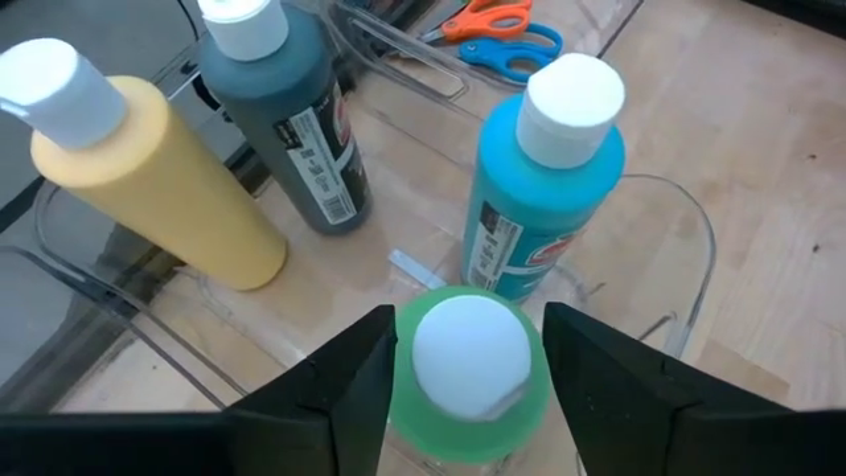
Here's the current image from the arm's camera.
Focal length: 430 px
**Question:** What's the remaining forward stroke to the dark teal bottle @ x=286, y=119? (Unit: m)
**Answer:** Looks like 0.081 meters.

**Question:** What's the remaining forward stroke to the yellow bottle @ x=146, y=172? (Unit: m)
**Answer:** Looks like 0.055 meters.

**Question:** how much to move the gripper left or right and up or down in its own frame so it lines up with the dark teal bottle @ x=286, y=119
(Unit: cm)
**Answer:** The gripper should go 6.7 centimeters to the left and 4.3 centimeters up.

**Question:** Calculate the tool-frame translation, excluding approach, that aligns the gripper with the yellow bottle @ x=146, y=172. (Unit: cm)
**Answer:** In gripper coordinates, pointing the fingers straight at the yellow bottle @ x=146, y=172 calls for a shift of 11.1 centimeters to the left and 2.7 centimeters up.

